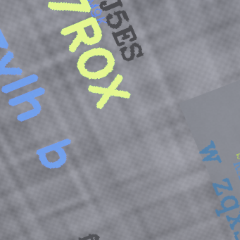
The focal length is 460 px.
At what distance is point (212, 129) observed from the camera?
0.17 metres

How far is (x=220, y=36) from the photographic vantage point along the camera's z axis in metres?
0.15

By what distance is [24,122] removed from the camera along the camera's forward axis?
6.88 inches

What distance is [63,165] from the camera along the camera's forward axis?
179mm

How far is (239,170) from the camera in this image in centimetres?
17.1

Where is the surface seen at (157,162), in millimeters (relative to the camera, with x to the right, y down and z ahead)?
(14, 16, 174)

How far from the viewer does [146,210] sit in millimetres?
182

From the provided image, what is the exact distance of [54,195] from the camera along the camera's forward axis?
0.18 m

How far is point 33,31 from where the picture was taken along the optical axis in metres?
0.16

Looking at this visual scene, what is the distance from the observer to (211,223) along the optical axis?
0.592ft
